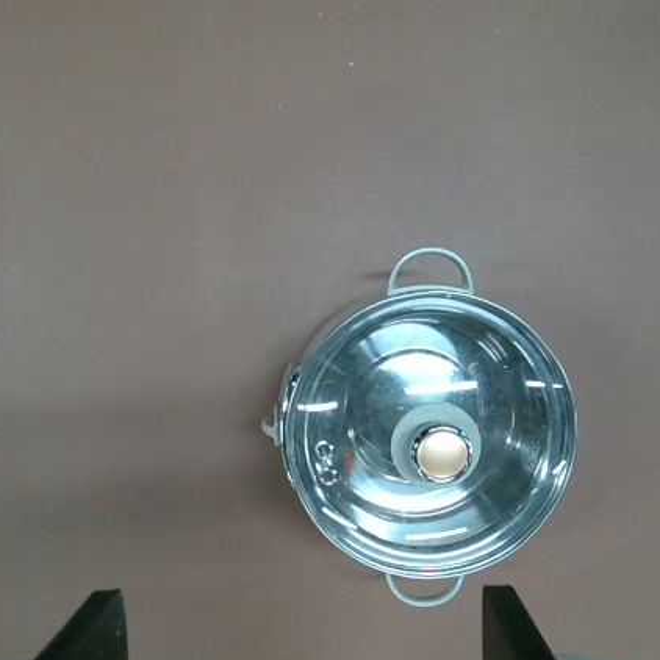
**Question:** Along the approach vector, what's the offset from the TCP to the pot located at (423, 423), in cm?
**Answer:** 29.8

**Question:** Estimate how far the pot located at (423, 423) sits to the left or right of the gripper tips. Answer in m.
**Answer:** right: 0.073

